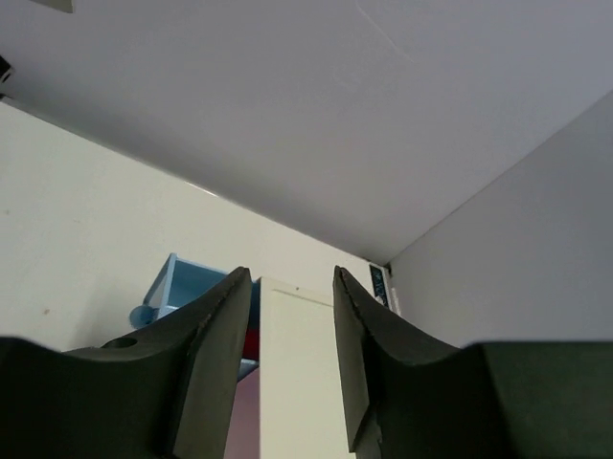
Is the surface at (446, 36) or the surface at (177, 384) the nearer one?
Options: the surface at (177, 384) | the surface at (446, 36)
=> the surface at (177, 384)
which of the surface at (44, 178) and the surface at (564, 360) does the camera see from farther away
Options: the surface at (44, 178) | the surface at (564, 360)
=> the surface at (44, 178)
what is the distance from camera to the surface at (474, 86) minus the distance to the surface at (321, 443)
Options: 54.5 cm | 25.8 cm | 5.8 cm | 12.2 cm
=> 25.8 cm
Estimate the distance between the camera and the surface at (318, 256).
Options: 41.3 cm | 64.4 cm | 156.2 cm | 100.3 cm
=> 64.4 cm
Distance, the surface at (318, 256) to the surface at (474, 86)?
Options: 108.7 cm | 74.4 cm | 50.9 cm | 34.8 cm
=> 34.8 cm
